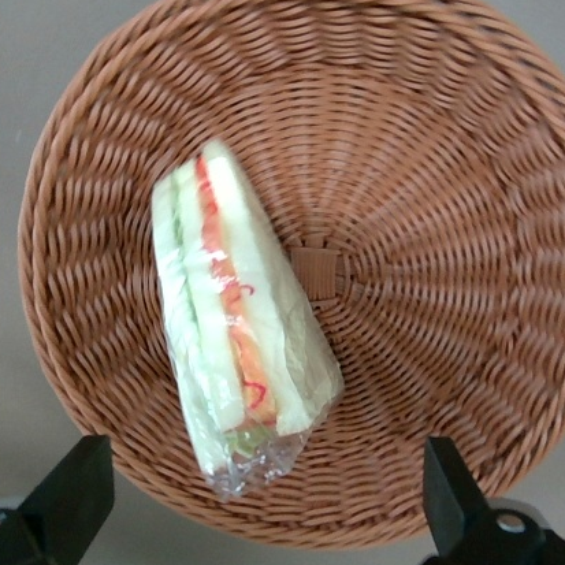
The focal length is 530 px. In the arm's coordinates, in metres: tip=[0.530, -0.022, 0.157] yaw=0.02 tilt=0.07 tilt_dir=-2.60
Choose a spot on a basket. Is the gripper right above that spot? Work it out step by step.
Basket: at (427, 166)
Where the gripper would land: (283, 398)
Offset right in the picture ≈ 0.066 m
Offset up in the picture ≈ 0.084 m
Picture right, in the arm's axes = (cos(yaw), sin(yaw)) = (cos(0.02), sin(0.02)) = (1.000, 0.020)
Picture up, in the arm's axes = (-sin(yaw), cos(yaw)) = (-0.020, 1.000)
Move = offset right × picture right + offset up × picture up = 0.066 × (1.000, 0.020) + 0.084 × (-0.020, 1.000) = (0.064, 0.085) m
Goal = tip + move = (0.530, -0.022) + (0.064, 0.085) = (0.594, 0.063) m
Length of the move = √(0.064² + 0.085²) = 0.106 m
Lined up (within 0.02 m)? 0.106 ≥ 0.02, so no
